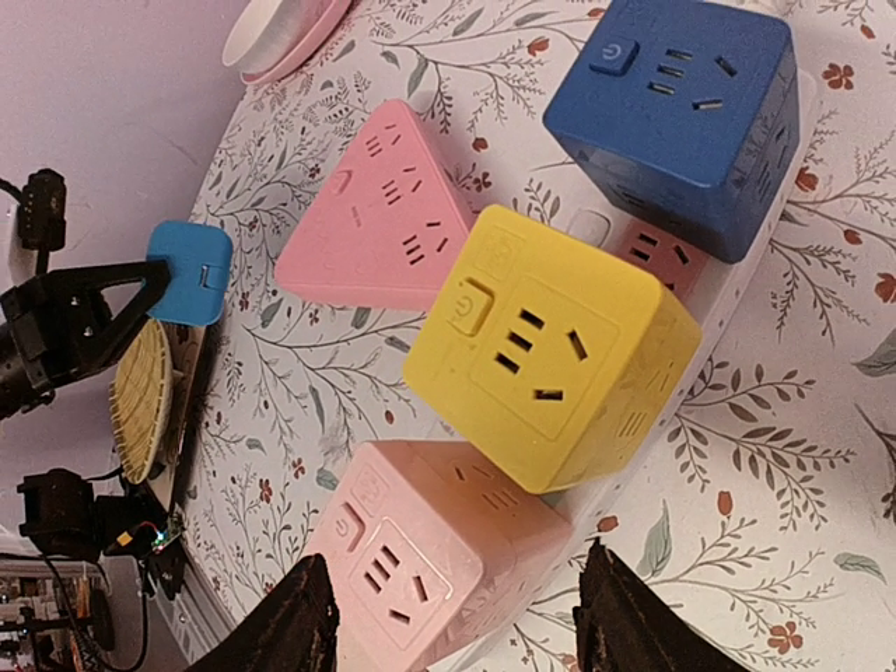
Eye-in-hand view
### Would the white power strip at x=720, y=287 be on the left or right hand side of a person looking over the camera's shoulder?
(A) left (B) right
(B)

### Horizontally in the camera view, the space between the white power strip and the yellow plug block at x=552, y=350 lies on which side of the yellow plug block at x=552, y=350, right or left?
(A) right (B) left
(A)

### If the frame stays fixed, which way must the picture move to put the blue plug in the centre, left or right?
(A) right (B) left
(B)

